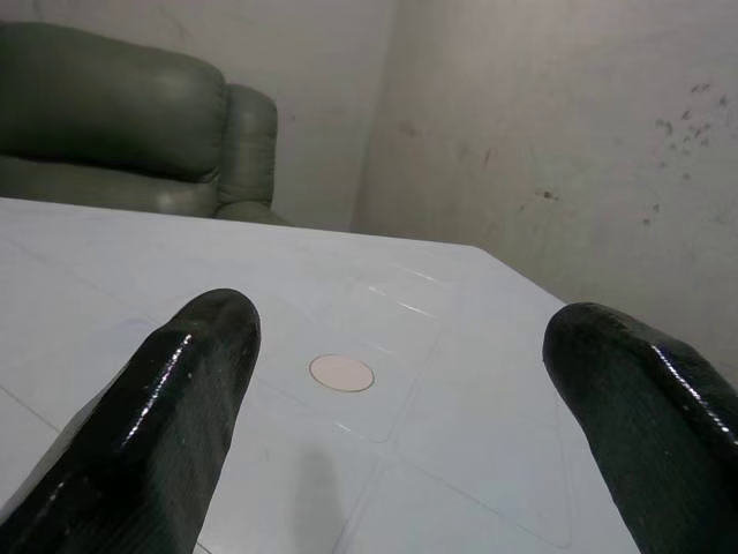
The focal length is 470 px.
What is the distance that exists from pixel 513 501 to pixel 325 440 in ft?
0.39

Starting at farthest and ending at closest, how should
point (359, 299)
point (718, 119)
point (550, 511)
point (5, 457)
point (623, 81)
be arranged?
point (623, 81) > point (718, 119) > point (359, 299) > point (550, 511) > point (5, 457)

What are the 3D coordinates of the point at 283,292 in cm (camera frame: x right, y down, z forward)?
(-9.6, 1.9, 49.5)

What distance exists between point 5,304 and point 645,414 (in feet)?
1.43

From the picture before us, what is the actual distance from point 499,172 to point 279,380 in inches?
32.24

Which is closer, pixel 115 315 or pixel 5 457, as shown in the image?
pixel 5 457

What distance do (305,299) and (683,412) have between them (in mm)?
439

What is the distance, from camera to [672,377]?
6.8 cm

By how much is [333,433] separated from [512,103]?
90.0 centimetres

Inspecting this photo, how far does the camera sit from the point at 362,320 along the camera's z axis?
47.3 cm

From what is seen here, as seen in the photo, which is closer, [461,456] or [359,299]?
[461,456]

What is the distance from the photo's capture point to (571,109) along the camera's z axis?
863 mm

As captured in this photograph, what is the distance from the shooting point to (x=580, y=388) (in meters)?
0.09

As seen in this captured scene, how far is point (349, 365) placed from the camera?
1.260 feet

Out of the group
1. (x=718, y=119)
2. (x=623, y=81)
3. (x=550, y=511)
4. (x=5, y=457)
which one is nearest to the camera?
(x=5, y=457)

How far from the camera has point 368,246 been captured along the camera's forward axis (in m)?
0.78

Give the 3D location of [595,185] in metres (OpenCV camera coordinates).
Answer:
(0.386, -0.155, 0.812)

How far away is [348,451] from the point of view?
0.940 feet

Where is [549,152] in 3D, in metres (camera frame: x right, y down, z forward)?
(0.338, -0.233, 0.898)

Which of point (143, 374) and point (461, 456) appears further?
point (461, 456)

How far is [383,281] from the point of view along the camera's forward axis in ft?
1.99

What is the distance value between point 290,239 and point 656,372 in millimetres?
706

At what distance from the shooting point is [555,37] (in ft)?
2.96
